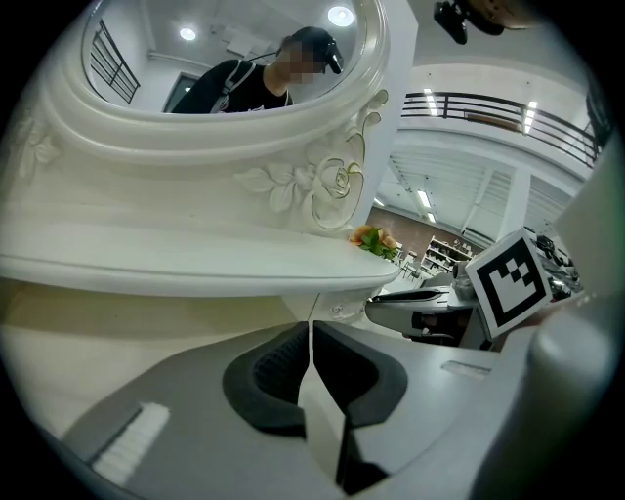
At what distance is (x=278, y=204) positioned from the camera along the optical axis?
19.1cm

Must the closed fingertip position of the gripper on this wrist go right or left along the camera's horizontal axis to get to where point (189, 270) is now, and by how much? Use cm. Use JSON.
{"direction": "left", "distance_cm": 7.3}

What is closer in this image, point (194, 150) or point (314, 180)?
point (194, 150)

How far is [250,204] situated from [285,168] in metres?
0.065

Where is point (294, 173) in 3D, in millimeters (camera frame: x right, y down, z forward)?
(-25, -103, 184)

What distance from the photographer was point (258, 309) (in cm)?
17.2

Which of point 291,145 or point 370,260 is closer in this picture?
point 291,145

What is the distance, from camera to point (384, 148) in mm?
327

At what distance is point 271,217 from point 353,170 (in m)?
0.164

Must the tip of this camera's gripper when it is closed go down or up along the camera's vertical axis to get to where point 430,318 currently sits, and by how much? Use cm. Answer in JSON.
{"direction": "down", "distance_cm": 2.3}

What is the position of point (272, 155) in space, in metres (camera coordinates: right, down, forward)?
(-0.048, -0.113, 0.156)

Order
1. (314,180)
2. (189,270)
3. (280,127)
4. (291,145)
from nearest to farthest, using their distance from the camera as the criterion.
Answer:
(189,270), (280,127), (291,145), (314,180)

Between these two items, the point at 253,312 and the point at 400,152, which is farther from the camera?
the point at 400,152

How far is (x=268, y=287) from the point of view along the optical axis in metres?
0.086

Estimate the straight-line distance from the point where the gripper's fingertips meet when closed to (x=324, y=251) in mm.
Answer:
88

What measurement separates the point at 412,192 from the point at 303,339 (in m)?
4.371

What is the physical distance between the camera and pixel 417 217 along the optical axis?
381.2 centimetres

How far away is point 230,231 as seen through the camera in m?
0.138

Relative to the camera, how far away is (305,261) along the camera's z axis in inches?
5.10

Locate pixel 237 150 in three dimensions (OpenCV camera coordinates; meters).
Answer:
(-0.076, -0.100, 0.123)

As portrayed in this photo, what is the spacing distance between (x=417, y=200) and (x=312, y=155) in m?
4.409

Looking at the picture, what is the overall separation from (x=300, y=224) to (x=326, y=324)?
0.162m

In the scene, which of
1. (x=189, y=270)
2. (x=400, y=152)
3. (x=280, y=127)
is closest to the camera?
(x=189, y=270)

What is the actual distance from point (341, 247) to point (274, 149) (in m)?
0.166

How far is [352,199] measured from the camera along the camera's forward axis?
0.871 feet

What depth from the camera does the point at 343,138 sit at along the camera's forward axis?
0.637ft

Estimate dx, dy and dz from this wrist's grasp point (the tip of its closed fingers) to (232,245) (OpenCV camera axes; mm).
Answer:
(-73, -57, 1)
